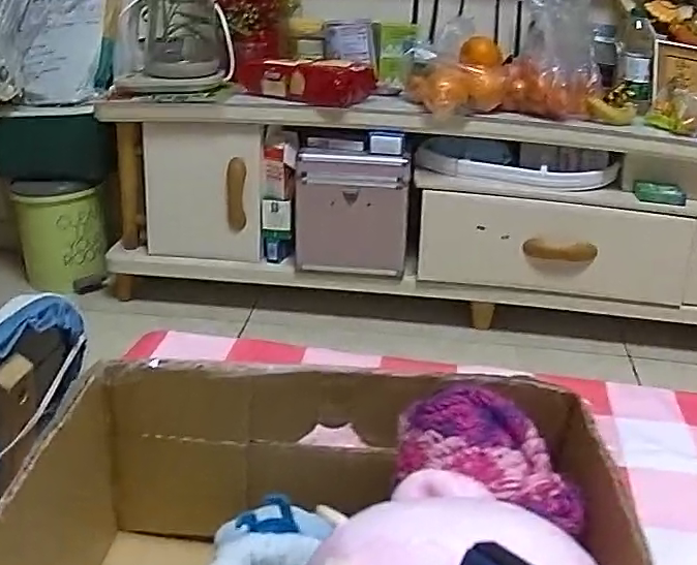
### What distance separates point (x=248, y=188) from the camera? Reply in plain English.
Roughly 1.43 m.

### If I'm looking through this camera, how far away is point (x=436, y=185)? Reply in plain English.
It's roughly 1.37 m from the lens.

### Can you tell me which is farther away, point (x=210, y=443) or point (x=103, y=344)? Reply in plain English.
Point (x=103, y=344) is more distant.

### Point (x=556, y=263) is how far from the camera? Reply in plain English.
That's 1.39 m.

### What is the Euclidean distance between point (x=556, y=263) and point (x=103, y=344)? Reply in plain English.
They're about 0.86 m apart.

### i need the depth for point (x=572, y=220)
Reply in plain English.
1.36 m or so.

